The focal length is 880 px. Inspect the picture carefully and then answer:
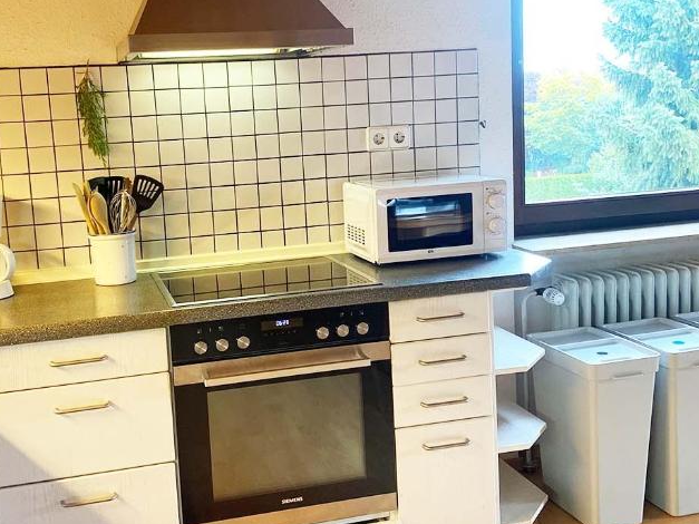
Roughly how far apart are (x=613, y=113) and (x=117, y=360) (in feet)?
6.93

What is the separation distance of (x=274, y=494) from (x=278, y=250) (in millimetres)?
833

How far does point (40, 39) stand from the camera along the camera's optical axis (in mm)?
2565

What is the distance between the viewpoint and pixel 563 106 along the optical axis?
329 cm

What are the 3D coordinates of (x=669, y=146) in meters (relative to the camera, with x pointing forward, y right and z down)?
(3.46, 1.22, -0.44)

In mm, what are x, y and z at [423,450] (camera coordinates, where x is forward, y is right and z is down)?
(2543, 207, 537)

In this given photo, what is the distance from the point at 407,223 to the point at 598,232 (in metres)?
1.04

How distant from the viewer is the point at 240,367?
230 cm

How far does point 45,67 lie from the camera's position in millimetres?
2577

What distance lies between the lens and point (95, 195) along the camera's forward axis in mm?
2503

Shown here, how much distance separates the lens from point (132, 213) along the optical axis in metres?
2.56

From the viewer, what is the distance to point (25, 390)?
2165 millimetres

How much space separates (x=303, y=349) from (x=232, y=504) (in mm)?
467

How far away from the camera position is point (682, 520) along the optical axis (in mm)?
2901

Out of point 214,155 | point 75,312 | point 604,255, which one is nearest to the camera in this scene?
point 75,312

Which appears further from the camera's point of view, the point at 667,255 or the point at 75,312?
the point at 667,255

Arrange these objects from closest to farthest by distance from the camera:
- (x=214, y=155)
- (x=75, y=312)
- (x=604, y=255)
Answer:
1. (x=75, y=312)
2. (x=214, y=155)
3. (x=604, y=255)

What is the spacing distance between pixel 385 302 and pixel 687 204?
1.64 metres

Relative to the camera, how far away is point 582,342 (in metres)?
2.97

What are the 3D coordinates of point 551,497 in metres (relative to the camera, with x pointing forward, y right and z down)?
(3.02, 0.67, 0.79)

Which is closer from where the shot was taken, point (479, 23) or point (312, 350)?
point (312, 350)

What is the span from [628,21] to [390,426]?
1828mm

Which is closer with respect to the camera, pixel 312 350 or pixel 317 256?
pixel 312 350
